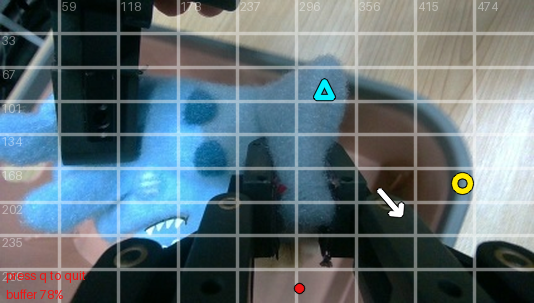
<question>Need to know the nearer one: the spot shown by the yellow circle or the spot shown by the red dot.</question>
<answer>spot shown by the yellow circle</answer>
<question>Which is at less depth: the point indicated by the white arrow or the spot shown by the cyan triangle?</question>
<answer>point indicated by the white arrow</answer>
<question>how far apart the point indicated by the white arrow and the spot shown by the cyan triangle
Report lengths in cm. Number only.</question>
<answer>4.6</answer>
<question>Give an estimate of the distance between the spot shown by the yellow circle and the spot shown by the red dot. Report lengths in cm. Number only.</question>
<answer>12.3</answer>
